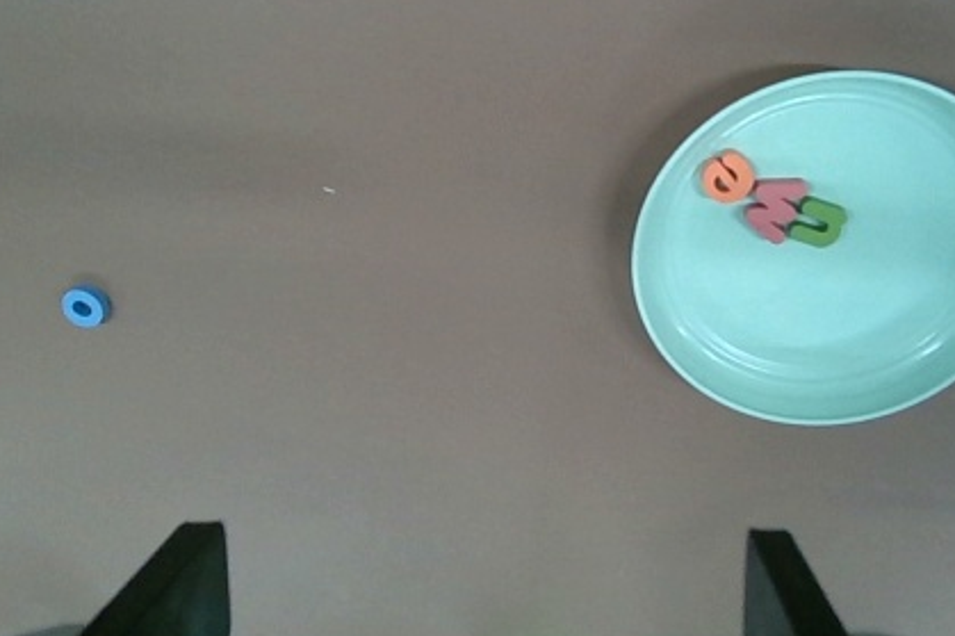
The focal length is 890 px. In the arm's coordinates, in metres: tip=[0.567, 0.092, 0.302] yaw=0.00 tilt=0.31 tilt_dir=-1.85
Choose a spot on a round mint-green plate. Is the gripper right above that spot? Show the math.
Round mint-green plate: at (844, 331)
Where the gripper would land: (578, 100)
Offset right in the picture ≈ 0.145 m
Offset up in the picture ≈ -0.127 m
Picture right, in the arm's axes = (cos(yaw), sin(yaw)) = (cos(0.00), sin(0.00)) = (1.000, 0.000)
Picture up, in the arm's axes = (-sin(yaw), cos(yaw)) = (0.000, 1.000)
Move = offset right × picture right + offset up × picture up = 0.145 × (1.000, 0.000) + (-0.127) × (0.000, 1.000) = (0.145, -0.127) m
Target = tip + move = (0.567, 0.092) + (0.145, -0.127) = (0.712, -0.035) m
Length of the move = √(0.145² + (-0.127)²) = 0.193 m
Lined up (within 0.02 m)? 0.193 ≥ 0.02, so no
